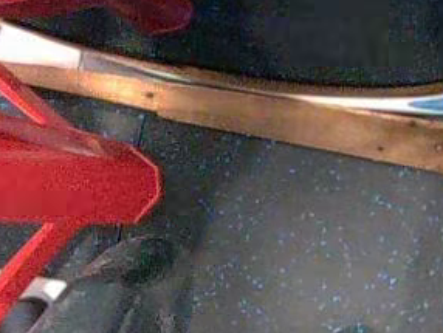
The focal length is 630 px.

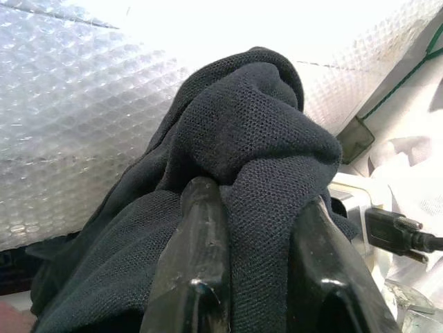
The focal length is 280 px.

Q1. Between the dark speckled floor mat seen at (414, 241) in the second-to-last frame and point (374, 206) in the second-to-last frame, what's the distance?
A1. Point (374, 206) in the second-to-last frame lies at a distance from the dark speckled floor mat seen at (414, 241) in the second-to-last frame of about 52 mm.

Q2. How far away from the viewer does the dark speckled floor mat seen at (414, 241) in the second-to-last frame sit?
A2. Seen from the camera, the dark speckled floor mat seen at (414, 241) in the second-to-last frame lies at a depth of 603 mm.

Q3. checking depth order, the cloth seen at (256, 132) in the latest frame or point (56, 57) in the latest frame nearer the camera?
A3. Of point (56, 57) in the latest frame and the cloth seen at (256, 132) in the latest frame, the one nearer the lens is the cloth seen at (256, 132) in the latest frame.

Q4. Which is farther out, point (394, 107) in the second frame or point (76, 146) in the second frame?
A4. Between point (394, 107) in the second frame and point (76, 146) in the second frame, the more distant from the lens is point (394, 107) in the second frame.

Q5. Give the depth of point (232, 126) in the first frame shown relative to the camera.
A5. Point (232, 126) in the first frame shown lies at roughly 705 mm from the camera.

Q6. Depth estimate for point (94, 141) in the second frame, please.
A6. The estimated depth of point (94, 141) in the second frame from the camera is 194 mm.

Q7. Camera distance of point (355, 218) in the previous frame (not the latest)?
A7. Point (355, 218) in the previous frame (not the latest) is at a depth of 619 mm.

